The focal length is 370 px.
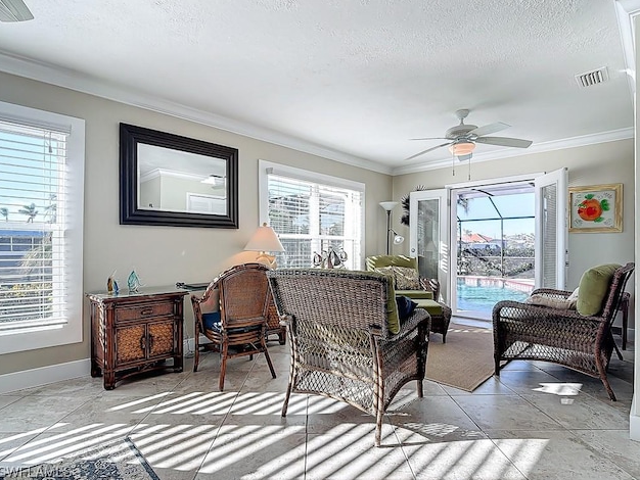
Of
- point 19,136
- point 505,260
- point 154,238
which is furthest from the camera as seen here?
point 505,260

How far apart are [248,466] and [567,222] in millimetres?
4451

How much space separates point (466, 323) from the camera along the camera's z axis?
18.1ft

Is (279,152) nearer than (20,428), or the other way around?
(20,428)

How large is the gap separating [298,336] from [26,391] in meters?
2.14

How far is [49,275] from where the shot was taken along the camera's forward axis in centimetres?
297

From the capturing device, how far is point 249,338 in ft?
10.1

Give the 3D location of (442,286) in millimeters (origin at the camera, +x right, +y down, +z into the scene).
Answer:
(1928, 735, 5887)

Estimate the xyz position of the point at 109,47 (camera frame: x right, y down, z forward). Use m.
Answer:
(-1.49, -1.36, 2.65)

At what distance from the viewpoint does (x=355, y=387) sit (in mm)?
2426

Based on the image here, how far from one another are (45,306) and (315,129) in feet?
10.5

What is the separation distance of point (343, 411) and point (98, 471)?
1.41 metres

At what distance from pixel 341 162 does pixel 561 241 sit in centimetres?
306

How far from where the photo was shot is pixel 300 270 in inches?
86.1

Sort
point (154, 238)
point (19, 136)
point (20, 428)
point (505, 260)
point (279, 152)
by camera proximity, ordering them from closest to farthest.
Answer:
point (20, 428) < point (19, 136) < point (154, 238) < point (279, 152) < point (505, 260)

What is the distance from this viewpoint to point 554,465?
187 centimetres

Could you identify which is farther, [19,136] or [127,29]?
[19,136]

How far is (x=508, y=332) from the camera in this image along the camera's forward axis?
316cm

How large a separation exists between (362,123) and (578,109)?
85.5 inches

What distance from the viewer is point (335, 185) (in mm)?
5545

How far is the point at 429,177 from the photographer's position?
6178 mm

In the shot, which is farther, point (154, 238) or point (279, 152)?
point (279, 152)

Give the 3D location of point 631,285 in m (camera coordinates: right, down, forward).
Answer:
(3.65, 0.53, 4.37)
